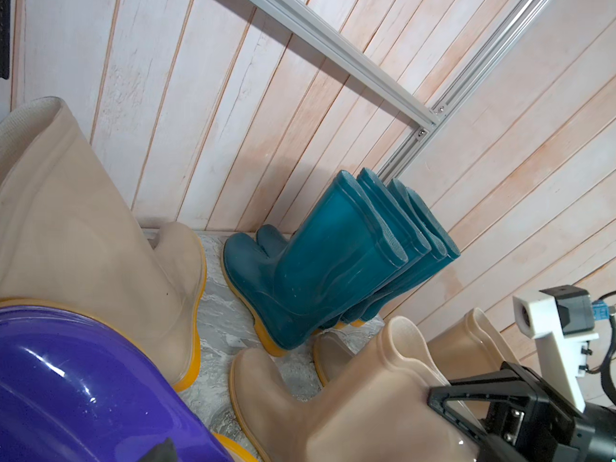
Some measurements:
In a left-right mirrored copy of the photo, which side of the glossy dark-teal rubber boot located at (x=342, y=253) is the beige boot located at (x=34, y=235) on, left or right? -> Right.
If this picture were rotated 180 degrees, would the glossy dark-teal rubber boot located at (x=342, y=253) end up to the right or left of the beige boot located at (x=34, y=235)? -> Left.
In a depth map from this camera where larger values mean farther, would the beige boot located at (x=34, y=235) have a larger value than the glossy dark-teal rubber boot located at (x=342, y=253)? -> No.
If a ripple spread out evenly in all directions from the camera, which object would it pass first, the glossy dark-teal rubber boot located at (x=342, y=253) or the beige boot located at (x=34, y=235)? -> The beige boot.
